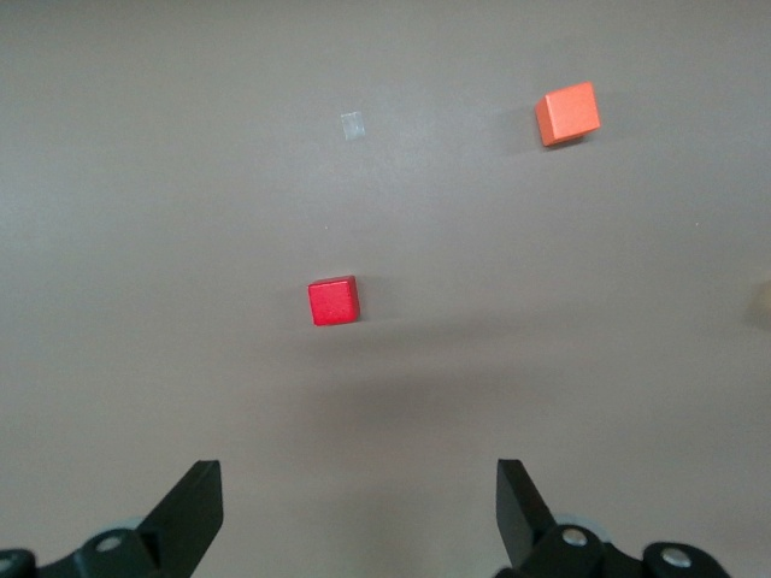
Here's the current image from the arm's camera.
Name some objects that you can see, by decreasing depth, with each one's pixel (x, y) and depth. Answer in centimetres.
1. clear plastic square: [353, 127]; 55.6 cm
2. red cube: [333, 301]; 54.3 cm
3. orange cube: [571, 112]; 50.2 cm

